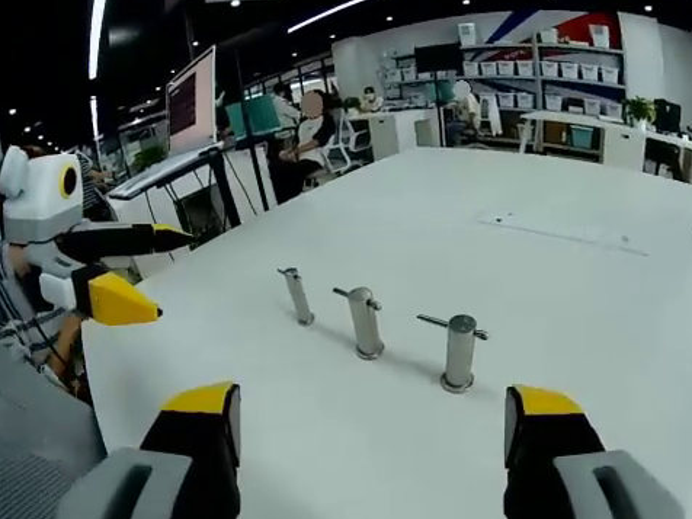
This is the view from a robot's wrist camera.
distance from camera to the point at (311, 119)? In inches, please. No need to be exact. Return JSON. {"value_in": 95}
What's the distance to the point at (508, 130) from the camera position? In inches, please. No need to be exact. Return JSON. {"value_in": 163}
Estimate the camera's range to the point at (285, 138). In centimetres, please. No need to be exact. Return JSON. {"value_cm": 238}
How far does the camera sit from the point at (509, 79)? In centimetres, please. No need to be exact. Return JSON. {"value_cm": 377}
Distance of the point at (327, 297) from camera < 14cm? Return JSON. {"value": false}
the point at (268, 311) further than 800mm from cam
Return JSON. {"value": false}
